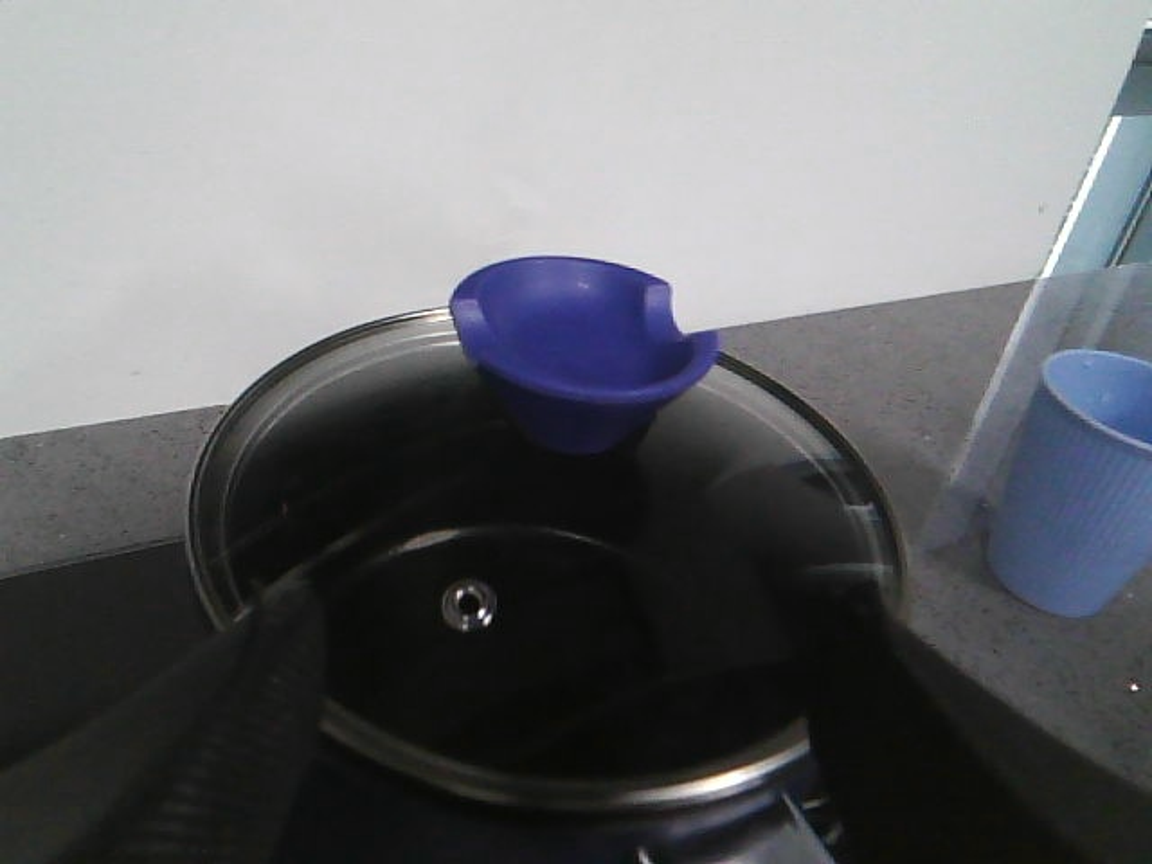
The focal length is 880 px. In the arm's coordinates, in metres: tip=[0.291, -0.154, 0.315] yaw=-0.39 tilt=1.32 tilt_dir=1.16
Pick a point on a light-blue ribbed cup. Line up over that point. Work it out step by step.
Light-blue ribbed cup: at (1070, 539)
Where the gripper would land: (544, 829)
Gap right in the picture ≈ 0.232 m
Gap up in the picture ≈ 0.206 m
Picture right, in the arm's axes = (cos(yaw), sin(yaw)) = (cos(-0.39), sin(-0.39)) = (0.925, -0.380)
Picture up, in the arm's axes = (-sin(yaw), cos(yaw)) = (0.380, 0.925)
Move = gap right · picture right + gap up · picture up = 0.232 · (0.925, -0.380) + 0.206 · (0.380, 0.925) = (0.293, 0.102) m
Goal = tip + move = (0.291, -0.154) + (0.293, 0.102) = (0.584, -0.052) m
Distance to move = √(0.293² + 0.102²) = 0.310 m
Lined up before the move (within 0.02 m)? 0.310 ≥ 0.02, so no
